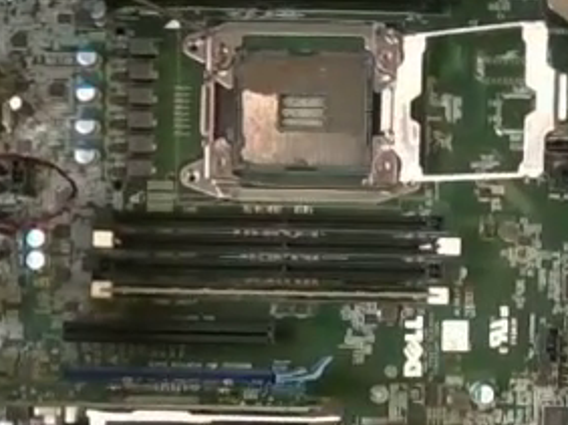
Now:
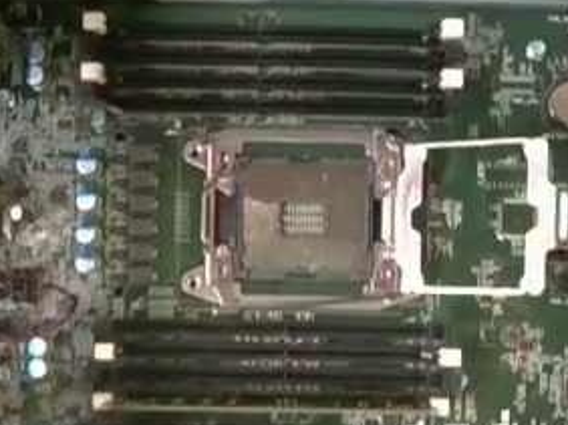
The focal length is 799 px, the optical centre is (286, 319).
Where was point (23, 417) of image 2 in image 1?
[21, 312]
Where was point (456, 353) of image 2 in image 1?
[455, 242]
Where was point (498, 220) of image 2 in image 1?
[497, 115]
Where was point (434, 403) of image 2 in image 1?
[432, 291]
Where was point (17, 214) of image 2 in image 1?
[16, 104]
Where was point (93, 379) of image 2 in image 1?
[92, 268]
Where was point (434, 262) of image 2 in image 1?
[432, 156]
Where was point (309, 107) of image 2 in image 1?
[308, 1]
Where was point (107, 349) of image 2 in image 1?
[106, 237]
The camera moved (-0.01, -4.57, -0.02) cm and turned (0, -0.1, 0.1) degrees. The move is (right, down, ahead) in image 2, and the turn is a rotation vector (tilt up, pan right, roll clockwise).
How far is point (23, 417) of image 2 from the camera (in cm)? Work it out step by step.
Match in image 1: (21, 312)
Lens distortion: small
Without the rotation = (21, 312) rotated by (0, 0.1, -0.1) degrees = (23, 312)
Disparity in y = 312 - 417 = -105 px
Pixels from centre = 312 - 319 = -7 px
Depth = (focal length * move down - pixels from centre * move ahead) / disparity = (799 * (-4.57) - (-7) * (-0.02)) / (-105) = (-3651.43 - 0.14) / (-105) = -3651.57 / (-105) = 34.8 cm
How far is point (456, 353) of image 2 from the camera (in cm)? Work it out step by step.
Match in image 1: (455, 242)
Lens distortion: small
Without the rotation = (455, 242) rotated by (0, 0.1, -0.1) degrees = (456, 242)
Disparity in y = 242 - 353 = -111 px
Pixels from centre = 242 - 319 = -77 px
Depth = (focal length * move down - pixels from centre * move ahead) / disparity = (799 * (-4.57) - (-77) * (-0.02)) / (-111) = (-3651.43 - 1.54) / (-111) = -3652.97 / (-111) = 32.9 cm
